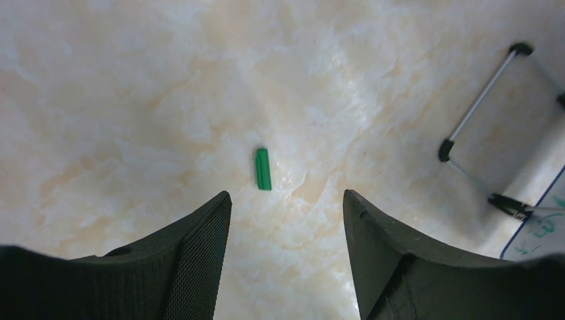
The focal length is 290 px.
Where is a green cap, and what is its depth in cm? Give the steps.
Pixel: (264, 169)
Edges: (260, 149), (264, 189)
Span in the image = sqrt((264 - 260)**2 + (189 - 149)**2) = 40 px
Actual span ~ 4.0 cm
Depth = focal length * actual span / span in the image = 290 * 4.0 / 40 = 29.0 cm
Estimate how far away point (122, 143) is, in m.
0.252
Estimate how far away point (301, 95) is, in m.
0.279
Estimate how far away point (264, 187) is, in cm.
28.1
